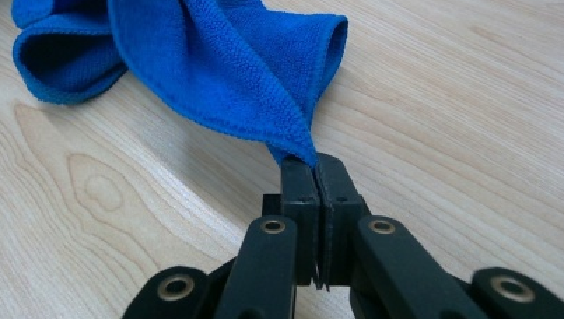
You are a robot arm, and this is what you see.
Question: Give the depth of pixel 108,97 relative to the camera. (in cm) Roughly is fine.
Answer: 18 cm.

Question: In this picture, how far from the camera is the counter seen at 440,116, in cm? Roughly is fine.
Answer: 16 cm.

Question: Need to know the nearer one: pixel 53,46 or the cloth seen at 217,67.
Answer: The cloth seen at 217,67.

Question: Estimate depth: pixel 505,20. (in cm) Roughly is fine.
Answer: 20 cm.

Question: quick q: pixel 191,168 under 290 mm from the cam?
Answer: Yes.

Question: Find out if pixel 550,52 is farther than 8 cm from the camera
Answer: Yes.

